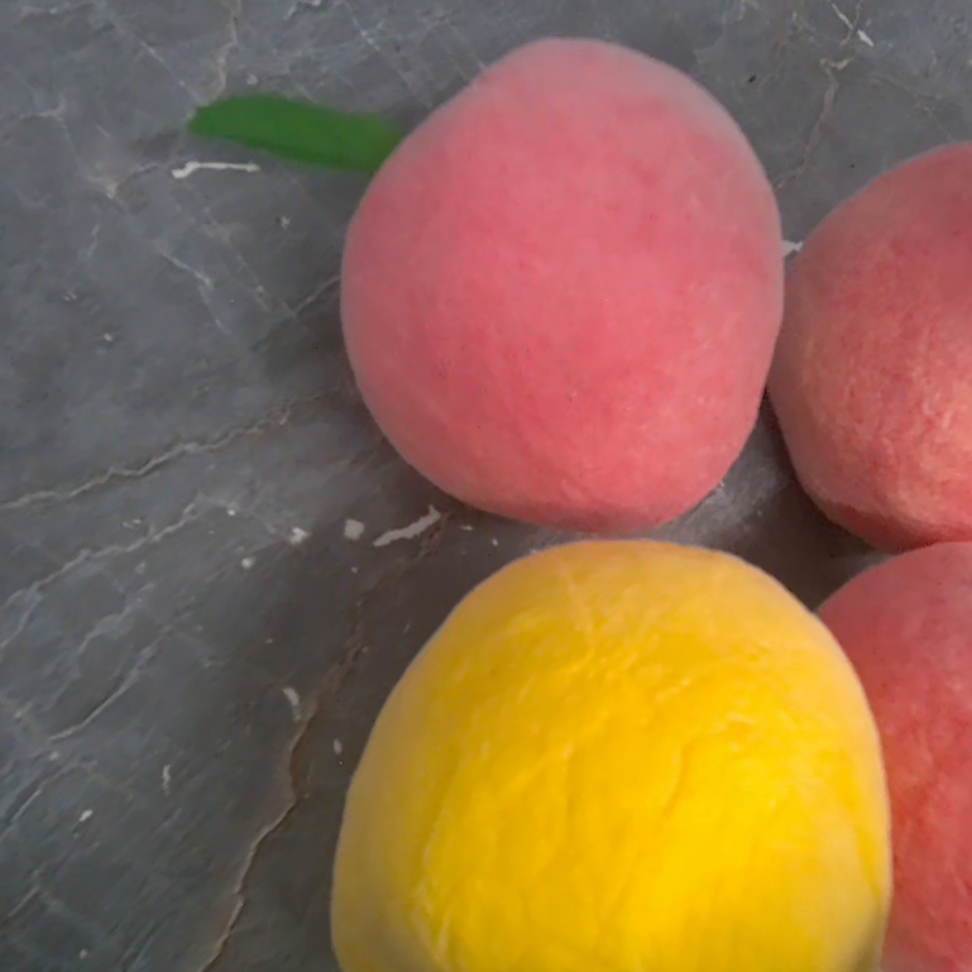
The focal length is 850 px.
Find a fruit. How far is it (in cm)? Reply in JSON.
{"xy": [613, 829], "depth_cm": 8.6}
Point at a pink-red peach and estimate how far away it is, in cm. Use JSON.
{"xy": [563, 271], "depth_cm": 11.2}
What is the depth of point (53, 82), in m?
0.154
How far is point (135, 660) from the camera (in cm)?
13.7
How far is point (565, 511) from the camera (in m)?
0.135
